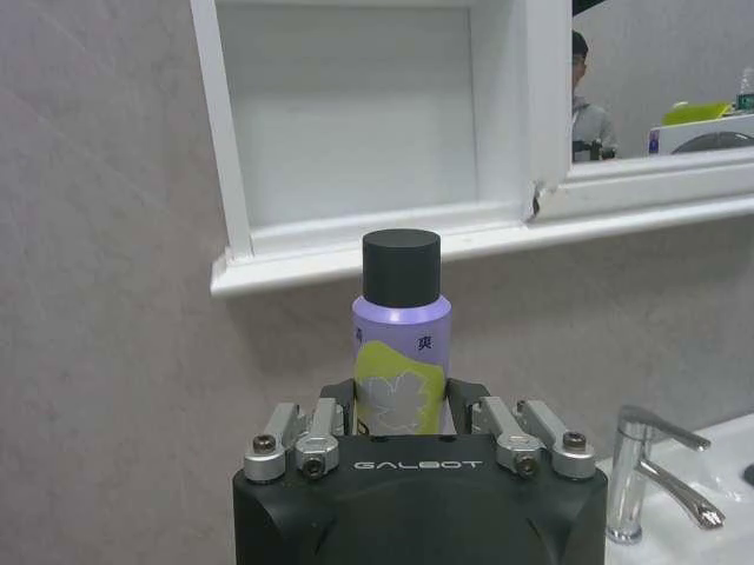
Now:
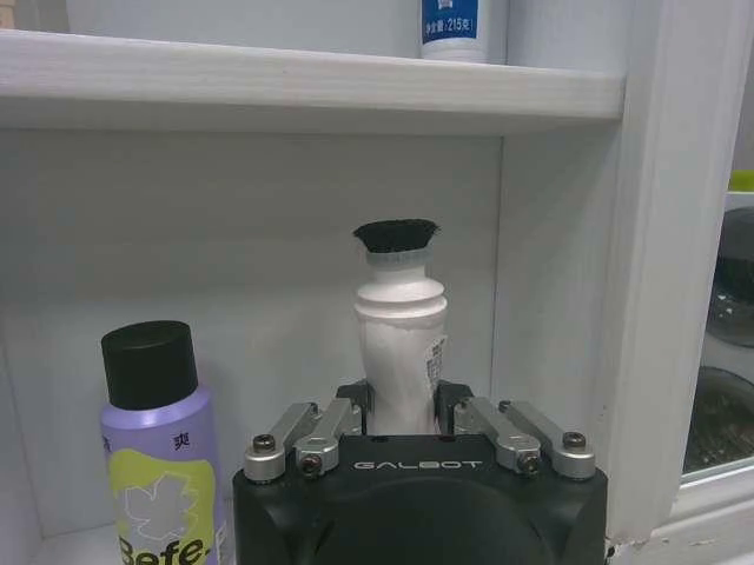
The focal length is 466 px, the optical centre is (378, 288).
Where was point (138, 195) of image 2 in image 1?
[292, 45]
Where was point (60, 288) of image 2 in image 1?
[258, 92]
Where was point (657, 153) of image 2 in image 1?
out of view
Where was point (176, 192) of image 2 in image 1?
[309, 43]
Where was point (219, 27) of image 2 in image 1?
out of view
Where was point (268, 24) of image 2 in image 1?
out of view
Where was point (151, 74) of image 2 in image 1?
out of view
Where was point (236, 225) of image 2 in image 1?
[337, 61]
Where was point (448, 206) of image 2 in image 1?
[444, 53]
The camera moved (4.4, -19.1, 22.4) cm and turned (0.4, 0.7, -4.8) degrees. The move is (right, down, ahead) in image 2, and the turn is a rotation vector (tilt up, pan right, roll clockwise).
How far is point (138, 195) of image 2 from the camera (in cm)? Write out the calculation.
In image 1: (292, 45)
Lens distortion: small
Without the rotation = (292, 45) rotated by (-0.4, -0.7, 4.8) degrees = (307, 42)
Disparity in x = 307 - 138 = 169 px
Pixels from centre = 307 - 378 = -71 px
Depth = (focal length * move right - pixels from centre * move ahead) / disparity = (466 * 4.4 - (-71) * 22.4) / 169 = (2050.4 - (-1590.4)) / 169 = 3640.8 / 169 = 21.5 cm
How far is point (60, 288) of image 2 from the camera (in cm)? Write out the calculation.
In image 1: (258, 92)
Lens distortion: small
Without the rotation = (258, 92) rotated by (-0.4, -0.7, 4.8) degrees = (269, 86)
Disparity in x = 269 - 60 = 209 px
Pixels from centre = 269 - 378 = -109 px
Depth = (focal length * move right - pixels from centre * move ahead) / disparity = (466 * 4.4 - (-109) * 22.4) / 209 = (2050.4 - (-2441.6)) / 209 = 4492 / 209 = 21.5 cm
